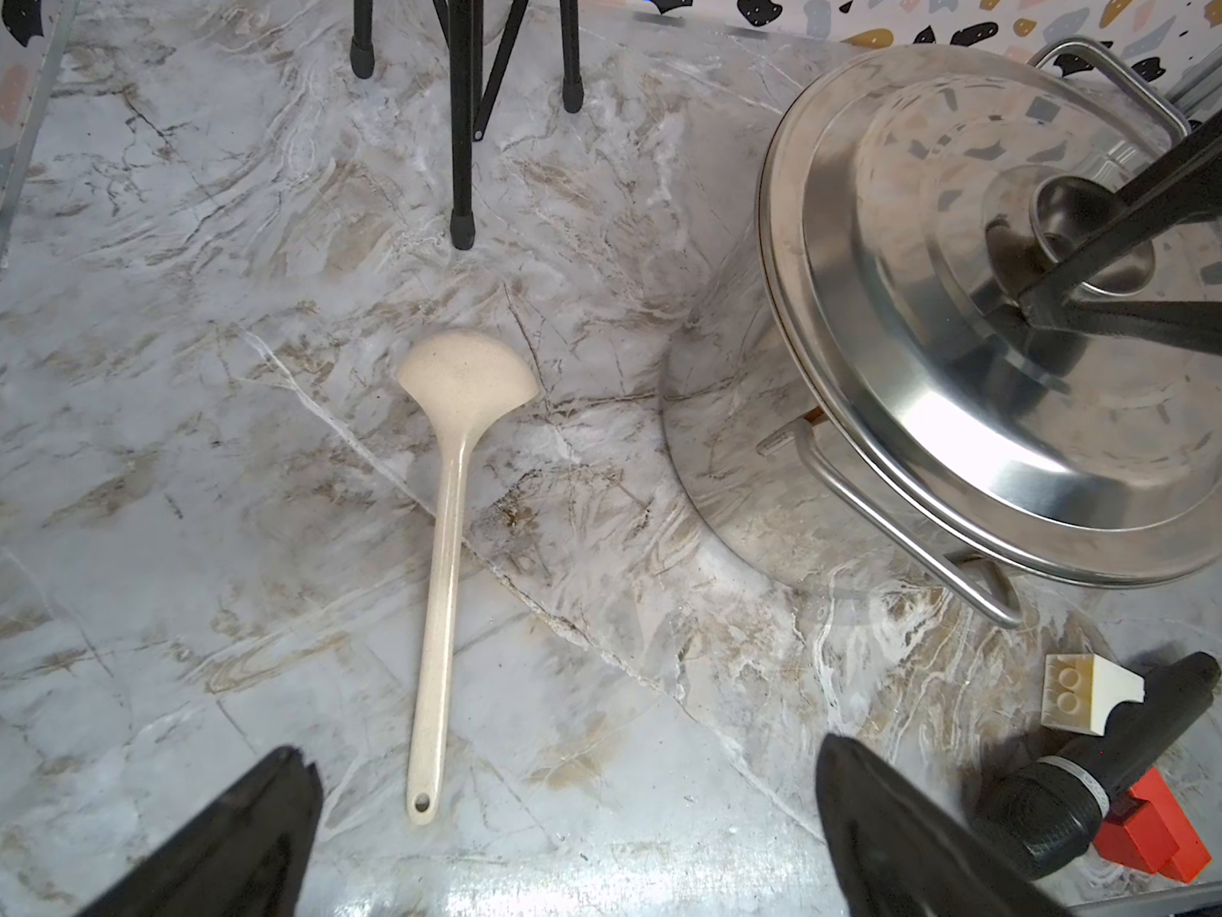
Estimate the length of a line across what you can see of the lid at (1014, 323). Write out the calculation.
Actual span ≈ 25.3 cm
Edges: (873, 54), (1151, 582)
Span in the image = sqrt((1151 - 873)^2 + (582 - 54)^2) = 597 px
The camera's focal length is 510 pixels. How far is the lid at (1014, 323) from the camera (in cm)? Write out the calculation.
Depth = focal length * actual span / span in the image = 510 * 25.3 / 597 = 21.6 cm
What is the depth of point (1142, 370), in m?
0.208
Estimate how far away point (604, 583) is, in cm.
33.3
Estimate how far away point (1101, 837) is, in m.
0.328
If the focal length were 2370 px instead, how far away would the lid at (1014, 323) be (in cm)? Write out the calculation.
Depth = focal length * actual span / span in the image = 2370 * 25.3 / 597 = 100.4 cm
